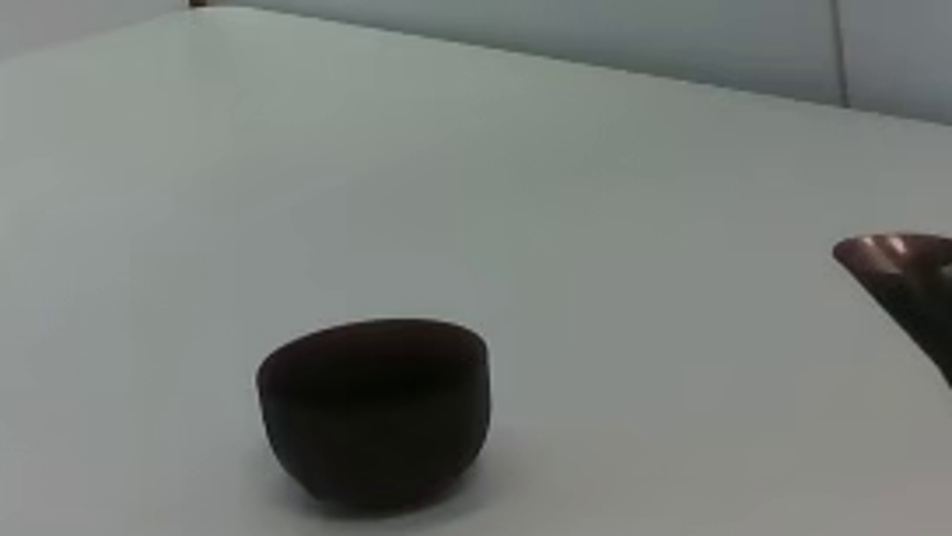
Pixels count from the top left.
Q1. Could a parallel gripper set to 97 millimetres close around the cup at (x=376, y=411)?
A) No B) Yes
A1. B

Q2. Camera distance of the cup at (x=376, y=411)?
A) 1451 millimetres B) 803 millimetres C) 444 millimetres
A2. C

